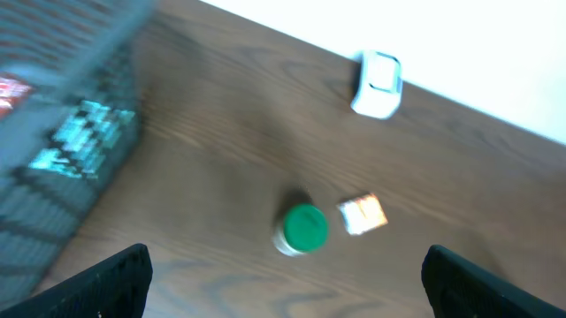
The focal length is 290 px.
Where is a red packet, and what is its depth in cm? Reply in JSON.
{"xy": [14, 87], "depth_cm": 42.4}
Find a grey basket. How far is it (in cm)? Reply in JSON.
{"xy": [65, 36], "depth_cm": 36.8}
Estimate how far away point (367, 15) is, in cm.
60.7
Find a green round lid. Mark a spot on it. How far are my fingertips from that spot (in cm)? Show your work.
Where the fingertips would meet: pixel (282, 261), depth ~ 9.5 cm
Green round lid: pixel (305, 225), depth ~ 42.0 cm
Forward = object depth - fingertip depth = 42.0 - 9.5 = 32.5 cm
Right of the fingertips ~ 3.1 cm
Down from the fingertips ~ 6.3 cm
Distance = sqrt(forward**2 + right**2 + down**2) = sqrt(32.5**2 + 3.1**2 + 6.3**2) = 33.2 cm
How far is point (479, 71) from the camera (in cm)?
67.3
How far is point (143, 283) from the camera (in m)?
0.097
